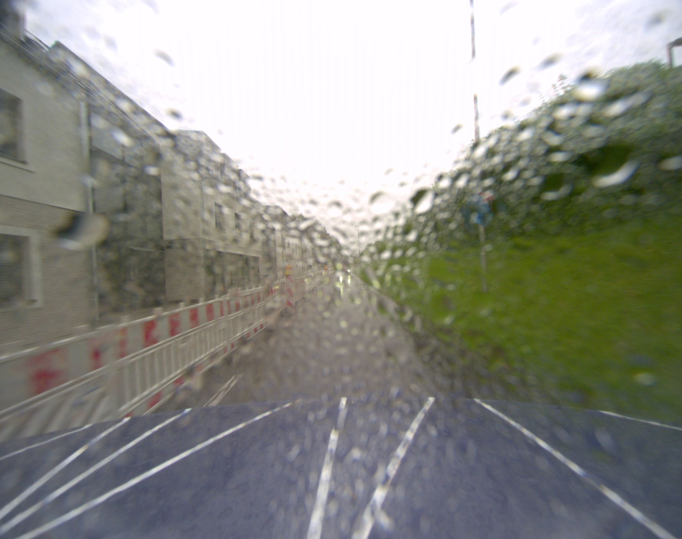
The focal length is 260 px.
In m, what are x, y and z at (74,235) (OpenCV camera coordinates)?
(-6.47, -0.83, 6.39)

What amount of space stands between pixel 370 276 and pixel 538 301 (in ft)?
62.6

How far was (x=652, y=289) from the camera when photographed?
3.65 metres

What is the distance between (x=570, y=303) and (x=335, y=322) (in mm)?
5262

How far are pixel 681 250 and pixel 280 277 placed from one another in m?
26.7

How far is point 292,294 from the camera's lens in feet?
34.4

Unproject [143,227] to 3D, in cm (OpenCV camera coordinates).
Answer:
(-825, -174, 1100)

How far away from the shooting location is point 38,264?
18.6ft

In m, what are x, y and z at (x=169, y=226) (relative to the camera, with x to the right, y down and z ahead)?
(-7.86, -1.99, 12.06)

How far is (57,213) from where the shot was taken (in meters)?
6.10

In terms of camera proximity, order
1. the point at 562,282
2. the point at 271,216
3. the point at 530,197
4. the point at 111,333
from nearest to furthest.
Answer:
1. the point at 562,282
2. the point at 111,333
3. the point at 530,197
4. the point at 271,216

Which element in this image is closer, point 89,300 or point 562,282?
point 562,282

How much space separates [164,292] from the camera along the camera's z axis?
12016mm

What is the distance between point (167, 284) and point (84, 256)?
5.79m

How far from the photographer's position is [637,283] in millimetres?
3887

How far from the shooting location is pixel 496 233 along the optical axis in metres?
10.3

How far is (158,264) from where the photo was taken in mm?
11754

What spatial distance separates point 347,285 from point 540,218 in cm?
1507

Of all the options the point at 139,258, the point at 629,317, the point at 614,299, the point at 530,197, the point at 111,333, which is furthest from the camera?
the point at 139,258

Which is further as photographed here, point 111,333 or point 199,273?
point 199,273

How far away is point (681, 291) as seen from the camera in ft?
10.9

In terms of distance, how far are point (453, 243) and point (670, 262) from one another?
10895 mm

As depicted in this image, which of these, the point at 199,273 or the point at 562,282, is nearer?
the point at 562,282
